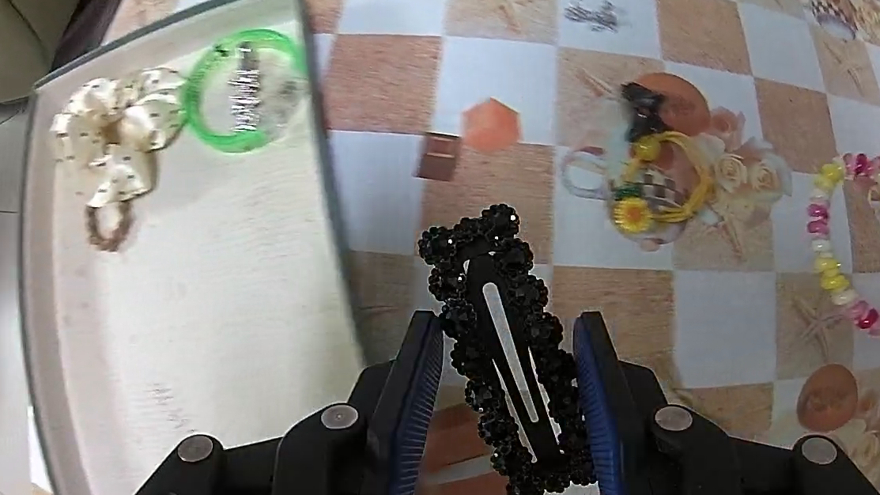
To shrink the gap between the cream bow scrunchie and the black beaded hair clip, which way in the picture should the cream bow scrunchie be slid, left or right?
right
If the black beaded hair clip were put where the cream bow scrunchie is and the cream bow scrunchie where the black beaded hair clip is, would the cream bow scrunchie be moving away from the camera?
no
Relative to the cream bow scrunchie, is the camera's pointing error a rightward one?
yes
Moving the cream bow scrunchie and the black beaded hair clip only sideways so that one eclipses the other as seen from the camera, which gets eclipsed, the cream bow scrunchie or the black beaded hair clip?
the cream bow scrunchie
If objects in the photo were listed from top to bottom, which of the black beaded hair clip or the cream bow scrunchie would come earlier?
the cream bow scrunchie
